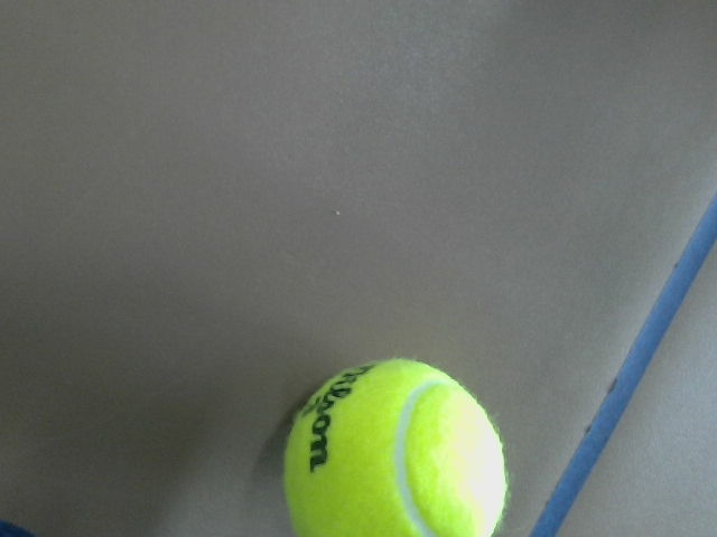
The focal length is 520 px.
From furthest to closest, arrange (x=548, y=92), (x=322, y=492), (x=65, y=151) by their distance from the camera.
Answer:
(x=548, y=92)
(x=65, y=151)
(x=322, y=492)

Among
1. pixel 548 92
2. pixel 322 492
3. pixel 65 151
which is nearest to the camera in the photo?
pixel 322 492

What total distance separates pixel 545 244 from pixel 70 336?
19.1 cm

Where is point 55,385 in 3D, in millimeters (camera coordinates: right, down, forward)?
(-115, 45, 195)

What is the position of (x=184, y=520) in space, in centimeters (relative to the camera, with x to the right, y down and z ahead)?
(-6.8, 10.0, 20.2)

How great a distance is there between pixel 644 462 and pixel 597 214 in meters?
0.110

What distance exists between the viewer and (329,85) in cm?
20.4

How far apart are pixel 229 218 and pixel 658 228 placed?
0.180 metres

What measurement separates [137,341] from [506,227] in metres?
0.154

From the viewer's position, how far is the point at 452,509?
143mm

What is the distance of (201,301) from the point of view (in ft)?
0.658

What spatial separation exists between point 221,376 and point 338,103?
0.384ft

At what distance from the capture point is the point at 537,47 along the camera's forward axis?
0.213 m

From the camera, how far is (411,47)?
20.7cm

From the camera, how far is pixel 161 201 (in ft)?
0.649

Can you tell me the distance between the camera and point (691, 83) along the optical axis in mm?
221

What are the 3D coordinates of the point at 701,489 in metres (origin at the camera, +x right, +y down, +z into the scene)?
(0.152, 0.099, 0.227)

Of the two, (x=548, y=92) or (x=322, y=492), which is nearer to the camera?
(x=322, y=492)

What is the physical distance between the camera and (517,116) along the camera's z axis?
21.3 centimetres

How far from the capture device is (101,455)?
0.649 ft

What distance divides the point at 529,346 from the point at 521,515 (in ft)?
0.234

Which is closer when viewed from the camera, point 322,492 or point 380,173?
point 322,492

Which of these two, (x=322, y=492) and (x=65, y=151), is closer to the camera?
(x=322, y=492)
